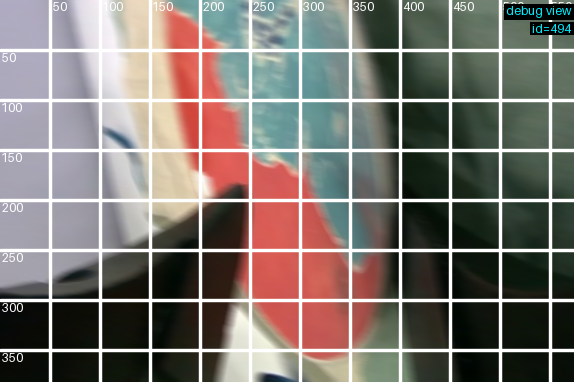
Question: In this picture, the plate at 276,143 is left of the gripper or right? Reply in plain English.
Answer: For the plate at 276,143, it's left.

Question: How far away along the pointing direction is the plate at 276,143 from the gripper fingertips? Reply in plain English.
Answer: 4.5 cm from the fingertips.

